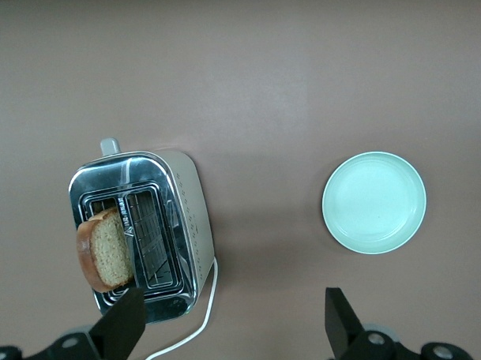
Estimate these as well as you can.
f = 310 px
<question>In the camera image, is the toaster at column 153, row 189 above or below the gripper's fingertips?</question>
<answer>In the camera image, the toaster at column 153, row 189 is above the gripper's fingertips.</answer>
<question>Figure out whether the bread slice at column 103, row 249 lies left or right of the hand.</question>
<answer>Left, no doubt.</answer>
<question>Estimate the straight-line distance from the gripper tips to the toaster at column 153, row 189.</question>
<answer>29.2 cm in a straight line.</answer>
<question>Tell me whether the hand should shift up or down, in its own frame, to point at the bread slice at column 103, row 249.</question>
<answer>Go down.</answer>
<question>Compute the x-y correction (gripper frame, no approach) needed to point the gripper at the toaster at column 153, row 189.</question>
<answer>The gripper should go 13.1 cm to the left and 2.3 cm up.</answer>
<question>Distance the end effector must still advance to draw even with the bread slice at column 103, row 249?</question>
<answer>Looks like 23.8 cm.</answer>
